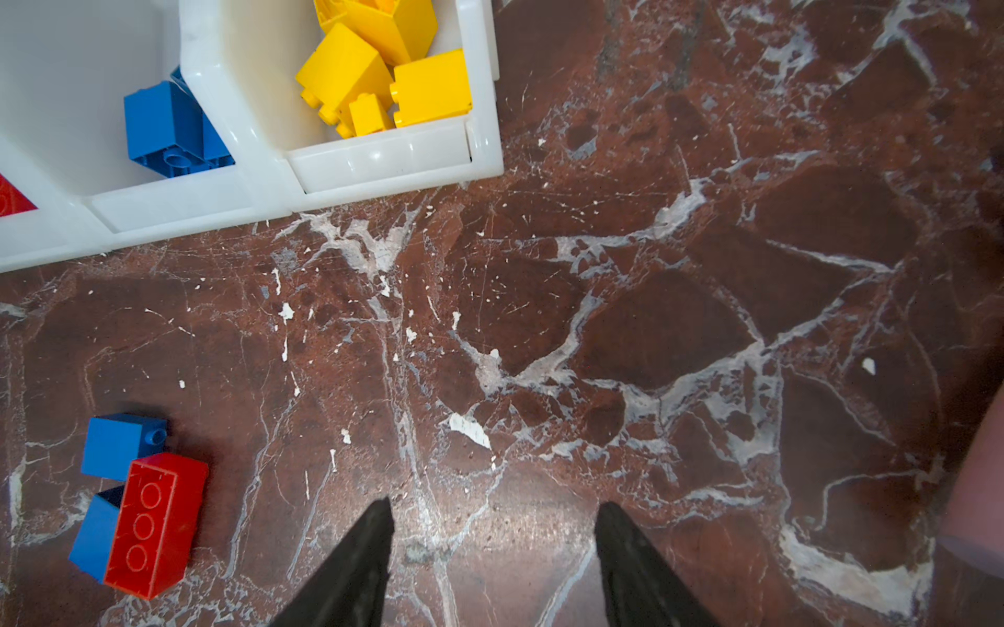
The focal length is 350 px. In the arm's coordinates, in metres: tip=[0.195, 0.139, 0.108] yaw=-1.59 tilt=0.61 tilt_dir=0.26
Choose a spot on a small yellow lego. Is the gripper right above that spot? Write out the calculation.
Small yellow lego: at (343, 70)
Going straight down, the gripper lands at: (520, 435)
Offset right in the image ≈ -0.090 m
Offset up in the image ≈ 0.184 m
Image right, in the arm's axes = (cos(yaw), sin(yaw)) = (cos(-1.59), sin(-1.59)) = (-0.019, -1.000)
Image up, in the arm's axes = (-sin(yaw), cos(yaw)) = (1.000, -0.019)
Move = offset right · image right + offset up · image up = -0.090 · (-0.019, -1.000) + 0.184 · (1.000, -0.019) = (0.186, 0.087) m
New position = tip + move = (0.195, 0.139) + (0.186, 0.087) = (0.381, 0.226) m
Distance to move = √(0.186² + 0.087²) = 0.205 m
Lined up (within 0.02 m)? 0.205 ≥ 0.02, so no
